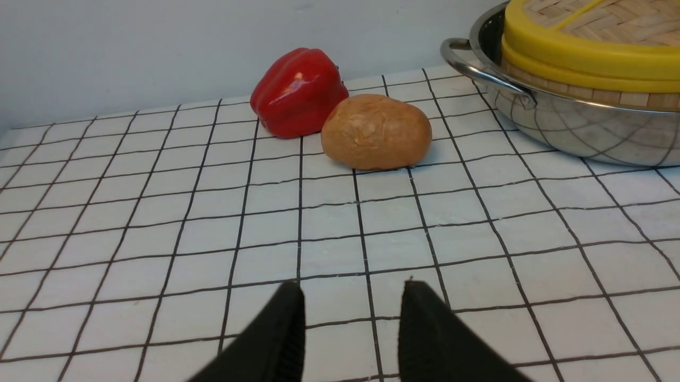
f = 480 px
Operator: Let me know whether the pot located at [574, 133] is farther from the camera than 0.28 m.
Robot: Yes.
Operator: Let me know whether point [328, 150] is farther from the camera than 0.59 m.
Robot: No.
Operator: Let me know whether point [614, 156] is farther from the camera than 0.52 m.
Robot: No.
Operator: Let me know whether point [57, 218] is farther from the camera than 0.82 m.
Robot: No.
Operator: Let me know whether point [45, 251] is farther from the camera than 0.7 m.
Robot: No.
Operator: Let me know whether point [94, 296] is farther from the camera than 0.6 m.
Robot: No.
